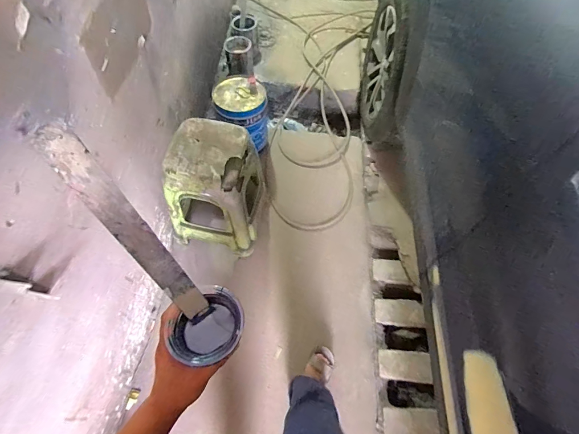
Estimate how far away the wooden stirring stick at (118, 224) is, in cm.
34.4
